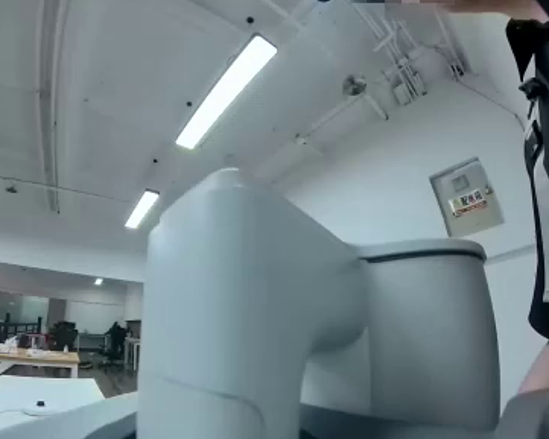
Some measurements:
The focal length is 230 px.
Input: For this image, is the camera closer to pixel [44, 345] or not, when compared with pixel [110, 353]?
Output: Yes
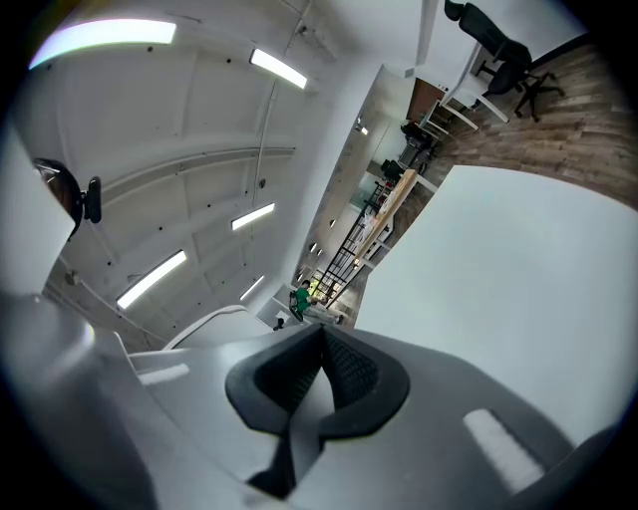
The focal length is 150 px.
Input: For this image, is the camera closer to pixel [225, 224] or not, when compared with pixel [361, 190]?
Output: Yes
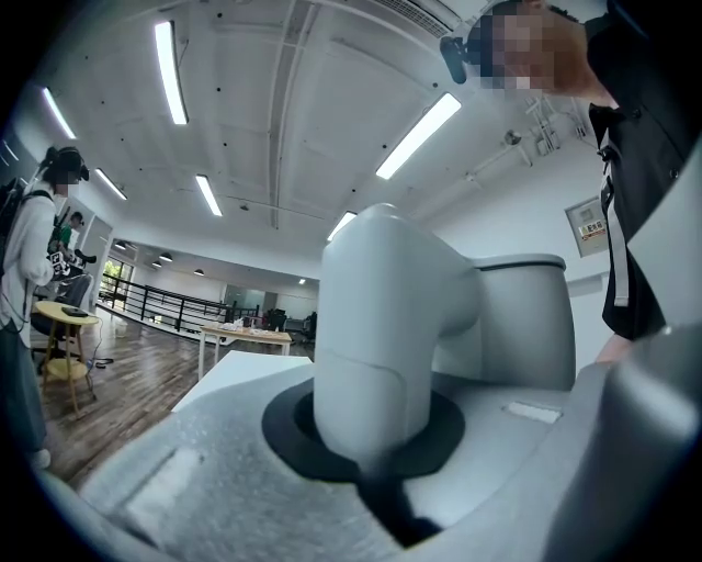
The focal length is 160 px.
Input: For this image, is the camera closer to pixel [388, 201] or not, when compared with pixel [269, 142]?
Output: No
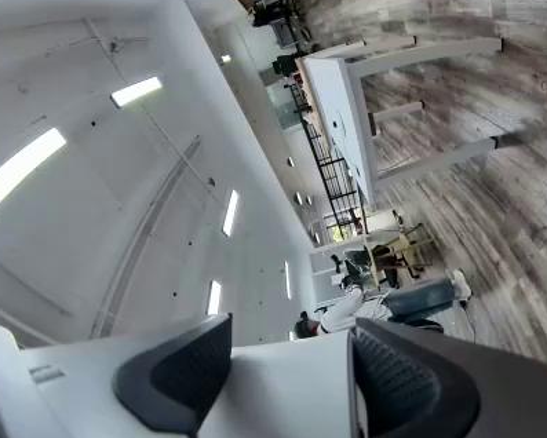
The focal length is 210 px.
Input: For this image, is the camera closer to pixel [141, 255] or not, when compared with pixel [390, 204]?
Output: Yes
